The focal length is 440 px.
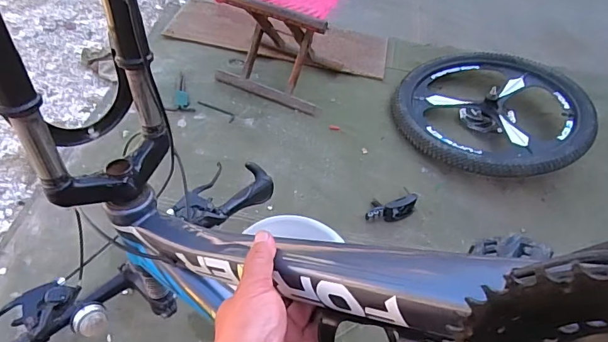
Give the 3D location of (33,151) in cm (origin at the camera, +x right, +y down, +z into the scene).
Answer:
(-25.7, -1.9, 41.5)

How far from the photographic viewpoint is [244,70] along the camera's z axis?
1.281m

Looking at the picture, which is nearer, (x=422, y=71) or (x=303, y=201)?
(x=303, y=201)

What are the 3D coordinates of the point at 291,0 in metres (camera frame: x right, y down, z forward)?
(-0.030, -0.422, 1.085)

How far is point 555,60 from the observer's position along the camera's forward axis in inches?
67.19

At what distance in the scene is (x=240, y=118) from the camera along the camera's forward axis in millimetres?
1211

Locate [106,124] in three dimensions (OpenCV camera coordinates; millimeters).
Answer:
(-225, -53, 500)

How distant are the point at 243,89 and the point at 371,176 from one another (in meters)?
0.459

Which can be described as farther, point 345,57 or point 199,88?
point 345,57

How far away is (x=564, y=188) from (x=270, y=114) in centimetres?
80.2

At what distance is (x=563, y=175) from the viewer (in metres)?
1.148

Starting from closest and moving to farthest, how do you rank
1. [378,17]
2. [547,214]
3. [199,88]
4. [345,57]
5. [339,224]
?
[339,224] < [547,214] < [199,88] < [345,57] < [378,17]

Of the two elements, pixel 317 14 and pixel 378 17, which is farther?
pixel 378 17

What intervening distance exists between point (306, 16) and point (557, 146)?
0.710 meters

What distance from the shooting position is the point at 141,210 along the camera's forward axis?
509 millimetres

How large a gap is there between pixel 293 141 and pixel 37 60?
802 mm

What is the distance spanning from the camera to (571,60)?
1715 millimetres

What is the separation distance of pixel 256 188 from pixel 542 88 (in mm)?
995

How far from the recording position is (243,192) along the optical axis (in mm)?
825

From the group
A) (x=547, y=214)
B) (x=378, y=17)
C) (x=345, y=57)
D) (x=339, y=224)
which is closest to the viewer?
(x=339, y=224)

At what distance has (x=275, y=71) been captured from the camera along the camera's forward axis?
4.434 feet

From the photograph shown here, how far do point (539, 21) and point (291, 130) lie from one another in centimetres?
125.7

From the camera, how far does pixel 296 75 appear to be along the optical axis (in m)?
1.248
